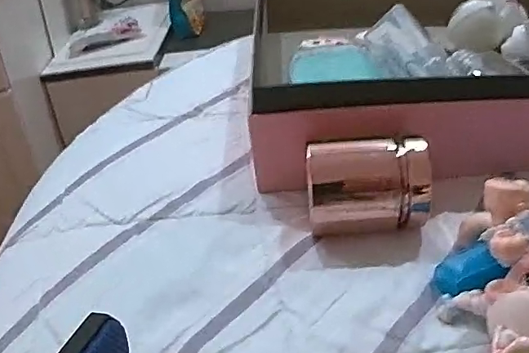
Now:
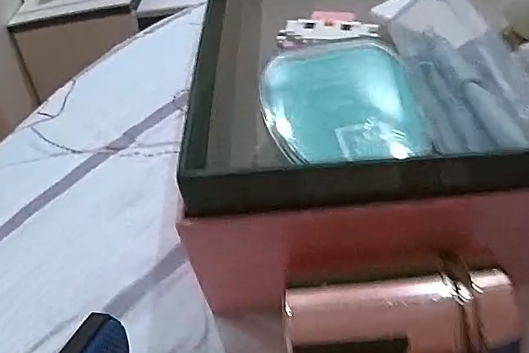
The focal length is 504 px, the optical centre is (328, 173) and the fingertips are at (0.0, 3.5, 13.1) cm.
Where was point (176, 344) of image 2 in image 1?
[237, 203]
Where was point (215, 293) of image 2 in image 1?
[262, 170]
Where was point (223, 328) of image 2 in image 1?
[265, 197]
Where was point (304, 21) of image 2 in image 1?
[313, 41]
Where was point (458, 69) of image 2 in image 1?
[404, 57]
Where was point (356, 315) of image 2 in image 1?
[343, 157]
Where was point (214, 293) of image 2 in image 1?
[262, 170]
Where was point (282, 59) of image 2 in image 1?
[299, 57]
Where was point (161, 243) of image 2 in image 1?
[225, 159]
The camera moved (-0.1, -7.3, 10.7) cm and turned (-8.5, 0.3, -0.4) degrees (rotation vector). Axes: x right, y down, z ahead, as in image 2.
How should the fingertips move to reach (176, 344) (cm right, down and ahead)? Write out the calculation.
Match in image 1: (237, 203)
Lens distortion: noticeable, but triangulation still works here
Corrected for the turn = (237, 203) rotated by (8.5, -0.3, 0.4) degrees = (234, 127)
Shift in y = 127 − 344 = -217 px
Pixels from centre = 127 − 173 = -46 px
Depth = (focal length × move down − pixels from centre × move ahead) / shift = (504 × (-7.3) − (-46) × 10.7) / (-217) = (-3679.2 − (-492.2)) / (-217) = -3187 / (-217) = 14.7 cm
Right of the camera ≈ -4.8 cm
Down from the camera ≈ 5.4 cm
Offset = (right, down, depth) − fingertips = (-4.8, 5.4, 14.7) − (0.0, 3.5, 13.1) = (-4.8, 1.9, 1.6) cm
If I closed now, would that point be between the fingertips? no
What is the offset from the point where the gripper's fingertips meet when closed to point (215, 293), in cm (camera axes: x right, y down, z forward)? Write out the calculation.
Match in image 1: (262, 170)
Lens distortion: small
Corrected for the turn = (262, 170) rotated by (8.5, -0.3, 0.4) degrees = (259, 94)
Shift in y = 94 − 293 = -199 px
Pixels from centre = 94 − 173 = -79 px
Depth = (focal length × move down − pixels from centre × move ahead) / shift = (504 × (-7.3) − (-79) × 10.7) / (-199) = (-3679.2 − (-845.3)) / (-199) = -2833.9 / (-199) = 14.2 cm
Right of the camera = (x − centre x) × depth / focal length = (215 − 328) × 14.2 / 504 = -3.2 cm
Down from the camera = (y − centre y) × depth / focal length = (293 − 173) × 14.2 / 504 = 3.4 cm
Offset = (right, down, depth) − fingertips = (-3.2, 3.4, 14.2) − (0.0, 3.5, 13.1) = (-3.2, -0.1, 1.1) cm
If I closed now, would that point be between the fingertips? maybe
